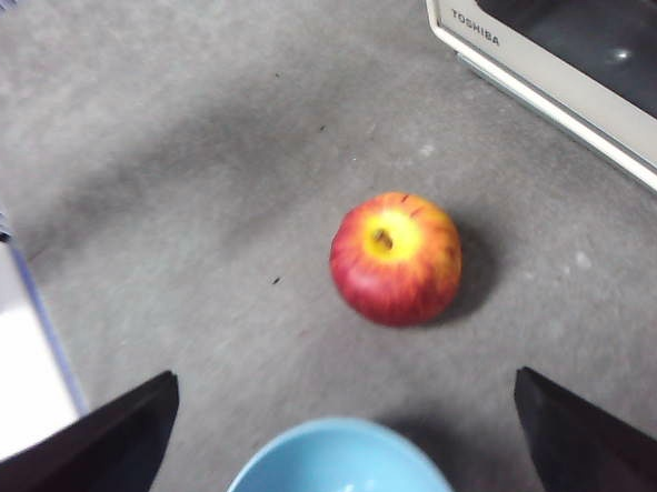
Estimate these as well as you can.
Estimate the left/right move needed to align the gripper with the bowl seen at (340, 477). 0.4 centimetres left
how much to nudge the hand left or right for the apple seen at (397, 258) 2.5 centimetres right
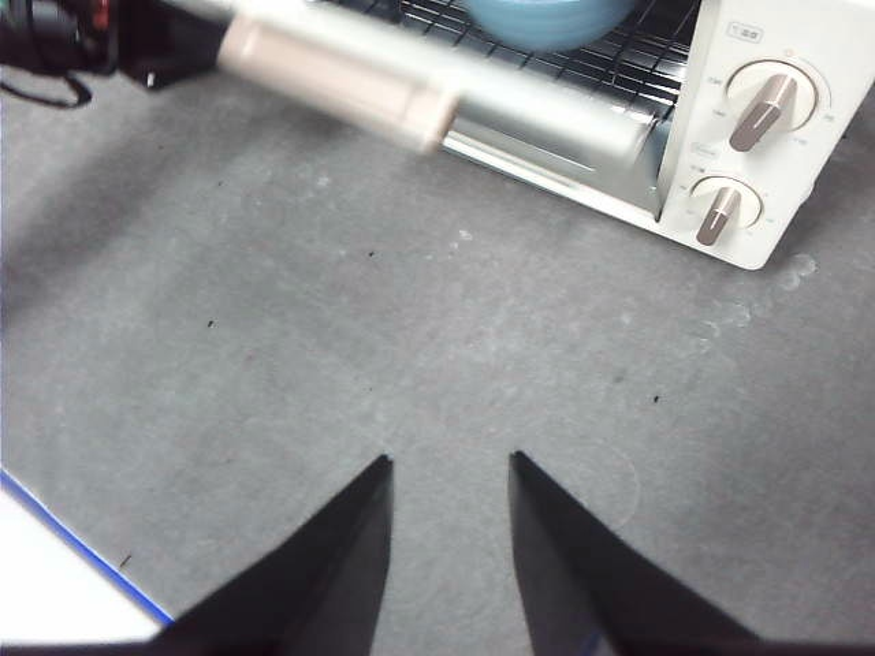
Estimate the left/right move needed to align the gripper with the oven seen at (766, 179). 15.4 centimetres right
